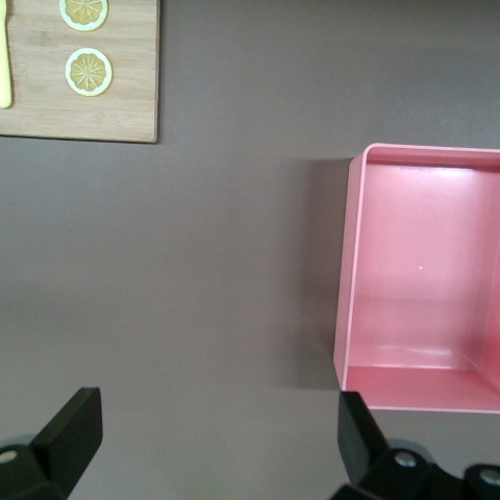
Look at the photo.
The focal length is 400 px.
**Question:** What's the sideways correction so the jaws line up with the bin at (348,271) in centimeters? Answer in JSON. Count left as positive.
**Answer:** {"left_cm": -13.8}

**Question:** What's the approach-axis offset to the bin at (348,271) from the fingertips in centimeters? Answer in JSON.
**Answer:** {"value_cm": 34.6}

